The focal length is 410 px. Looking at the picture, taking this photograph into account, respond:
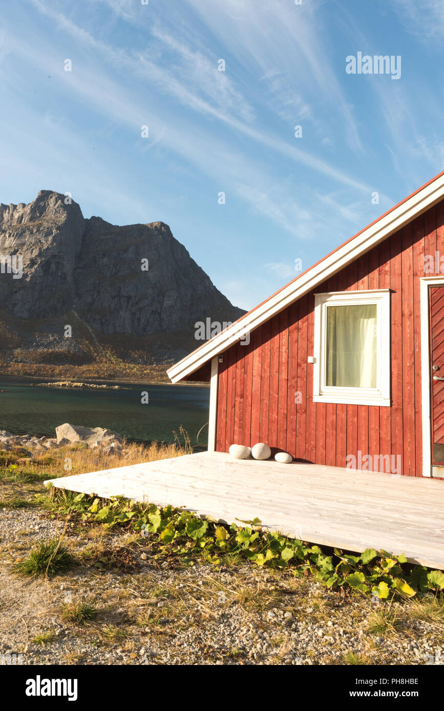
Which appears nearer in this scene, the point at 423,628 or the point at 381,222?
the point at 423,628

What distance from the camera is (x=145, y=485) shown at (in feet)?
18.0

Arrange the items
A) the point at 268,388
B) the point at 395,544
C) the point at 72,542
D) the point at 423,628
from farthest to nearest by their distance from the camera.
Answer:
the point at 268,388, the point at 72,542, the point at 395,544, the point at 423,628

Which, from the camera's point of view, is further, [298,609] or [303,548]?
[303,548]

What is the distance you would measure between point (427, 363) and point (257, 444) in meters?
3.09

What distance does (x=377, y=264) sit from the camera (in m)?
6.67

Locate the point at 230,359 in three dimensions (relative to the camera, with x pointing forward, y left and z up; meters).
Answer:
(7.85, -0.17, -0.07)

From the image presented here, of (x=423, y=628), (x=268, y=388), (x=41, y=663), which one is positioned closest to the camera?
(x=41, y=663)

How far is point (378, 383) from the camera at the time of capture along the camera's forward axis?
6.52 meters

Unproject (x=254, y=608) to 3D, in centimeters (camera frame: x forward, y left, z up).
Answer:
(306, -24, -190)

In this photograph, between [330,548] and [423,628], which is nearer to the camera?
[423,628]

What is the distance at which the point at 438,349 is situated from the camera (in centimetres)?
610

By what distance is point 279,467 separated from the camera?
6656 mm

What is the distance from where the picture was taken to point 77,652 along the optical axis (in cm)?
246

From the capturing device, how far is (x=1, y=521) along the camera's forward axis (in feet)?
16.3

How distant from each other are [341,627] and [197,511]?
6.41 feet

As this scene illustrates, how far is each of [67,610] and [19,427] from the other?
85.4 ft

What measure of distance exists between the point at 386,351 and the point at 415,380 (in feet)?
2.01

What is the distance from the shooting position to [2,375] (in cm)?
7525

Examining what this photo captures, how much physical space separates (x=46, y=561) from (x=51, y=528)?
1.16 metres

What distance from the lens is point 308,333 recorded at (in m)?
7.15

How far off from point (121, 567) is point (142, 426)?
26.7m

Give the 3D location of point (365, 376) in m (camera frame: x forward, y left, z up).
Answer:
(6.72, -2.36, -0.34)
